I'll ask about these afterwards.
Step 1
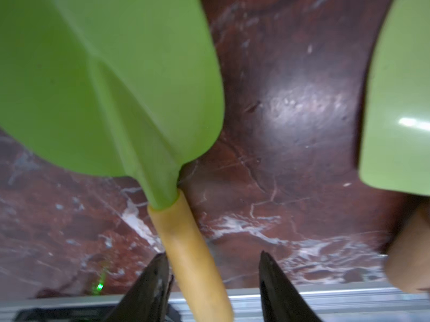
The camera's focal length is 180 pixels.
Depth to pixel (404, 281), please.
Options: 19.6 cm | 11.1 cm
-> 11.1 cm
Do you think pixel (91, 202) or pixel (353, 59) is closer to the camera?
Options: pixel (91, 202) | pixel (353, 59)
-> pixel (353, 59)
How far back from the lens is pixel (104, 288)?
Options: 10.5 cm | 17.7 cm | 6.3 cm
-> 17.7 cm
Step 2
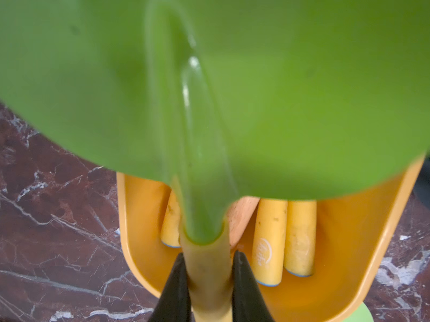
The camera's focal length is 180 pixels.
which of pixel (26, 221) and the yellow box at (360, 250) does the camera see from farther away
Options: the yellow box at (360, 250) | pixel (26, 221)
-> pixel (26, 221)
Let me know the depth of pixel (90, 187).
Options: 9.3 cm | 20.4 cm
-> 20.4 cm
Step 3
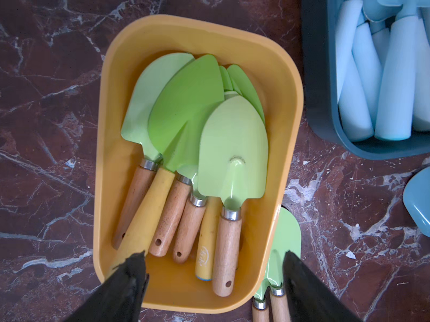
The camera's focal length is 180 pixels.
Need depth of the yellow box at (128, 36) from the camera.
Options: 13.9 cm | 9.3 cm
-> 13.9 cm
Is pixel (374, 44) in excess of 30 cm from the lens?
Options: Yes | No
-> No
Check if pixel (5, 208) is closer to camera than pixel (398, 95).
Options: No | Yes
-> No
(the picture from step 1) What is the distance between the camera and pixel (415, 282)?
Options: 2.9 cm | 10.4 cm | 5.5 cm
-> 10.4 cm
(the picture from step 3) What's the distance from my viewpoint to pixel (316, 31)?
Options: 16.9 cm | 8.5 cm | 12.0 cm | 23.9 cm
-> 16.9 cm
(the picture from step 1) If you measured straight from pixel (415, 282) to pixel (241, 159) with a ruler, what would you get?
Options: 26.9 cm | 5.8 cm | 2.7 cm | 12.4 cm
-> 12.4 cm
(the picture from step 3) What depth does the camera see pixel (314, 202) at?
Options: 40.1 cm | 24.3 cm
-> 24.3 cm
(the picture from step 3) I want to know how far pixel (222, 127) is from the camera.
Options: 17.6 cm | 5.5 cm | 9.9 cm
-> 17.6 cm
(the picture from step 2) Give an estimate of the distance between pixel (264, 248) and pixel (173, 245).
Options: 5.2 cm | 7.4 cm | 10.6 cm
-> 7.4 cm
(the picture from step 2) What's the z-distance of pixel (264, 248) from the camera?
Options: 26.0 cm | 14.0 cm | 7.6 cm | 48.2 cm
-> 14.0 cm
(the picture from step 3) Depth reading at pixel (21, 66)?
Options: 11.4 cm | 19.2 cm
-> 19.2 cm
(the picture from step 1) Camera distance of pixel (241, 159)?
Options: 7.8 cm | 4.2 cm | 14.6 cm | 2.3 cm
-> 7.8 cm
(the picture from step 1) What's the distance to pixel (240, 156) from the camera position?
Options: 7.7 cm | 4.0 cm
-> 7.7 cm
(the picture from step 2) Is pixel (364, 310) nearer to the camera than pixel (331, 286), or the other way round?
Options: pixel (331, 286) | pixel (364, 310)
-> pixel (331, 286)
